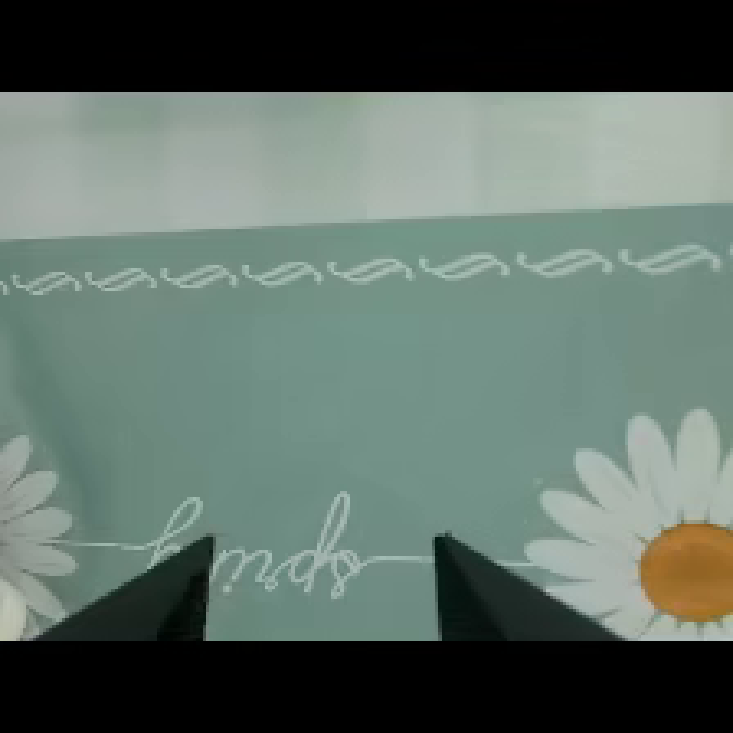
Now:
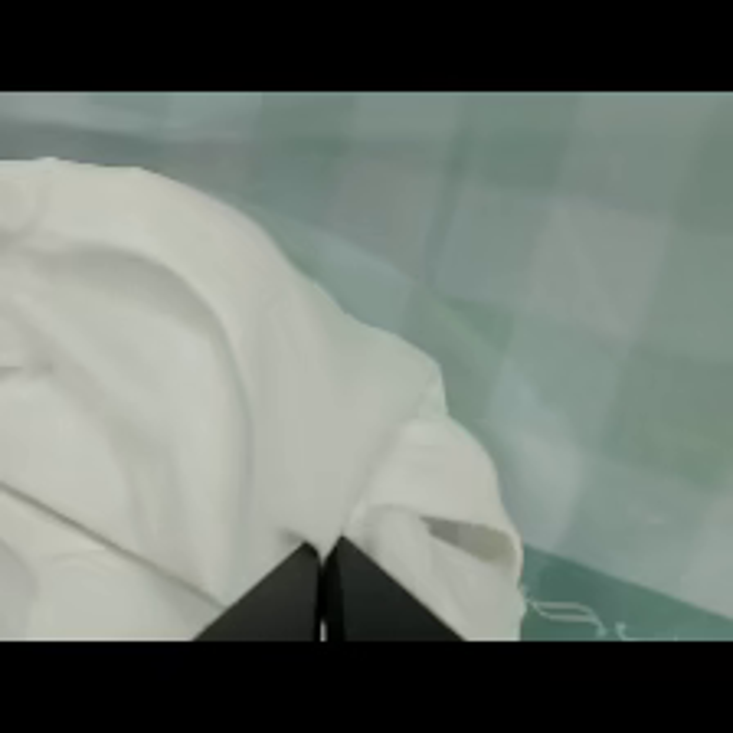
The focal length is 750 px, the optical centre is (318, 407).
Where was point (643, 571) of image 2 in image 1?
[351, 203]
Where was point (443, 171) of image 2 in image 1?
out of view
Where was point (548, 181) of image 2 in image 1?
out of view
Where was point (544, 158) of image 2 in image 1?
out of view
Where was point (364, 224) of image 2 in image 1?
out of view
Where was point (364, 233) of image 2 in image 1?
out of view
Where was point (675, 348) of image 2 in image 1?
out of view
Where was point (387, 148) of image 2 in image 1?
out of view
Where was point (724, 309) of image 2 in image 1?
out of view
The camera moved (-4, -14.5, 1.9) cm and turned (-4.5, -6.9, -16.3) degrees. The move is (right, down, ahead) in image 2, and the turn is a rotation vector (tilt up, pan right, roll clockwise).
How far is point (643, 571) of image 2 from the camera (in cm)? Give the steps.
In image 1: (351, 203)
Lens distortion: small
Without the rotation = (351, 203) rotated by (4.5, 6.9, 16.3) degrees = (510, 166)
Shift in y = 166 - 571 = -405 px
Pixels from centre = 166 - 407 = -241 px
Depth = (focal length * move down - pixels from centre * move ahead) / shift = (750 * (-14.5) - (-241) * 1.9) / (-405) = (-10875 - (-457.9)) / (-405) = -10417.1 / (-405) = 25.7 cm
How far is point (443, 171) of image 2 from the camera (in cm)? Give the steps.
In image 1: out of view, so can't triangulate
Depth by eye ~ 26.9 cm
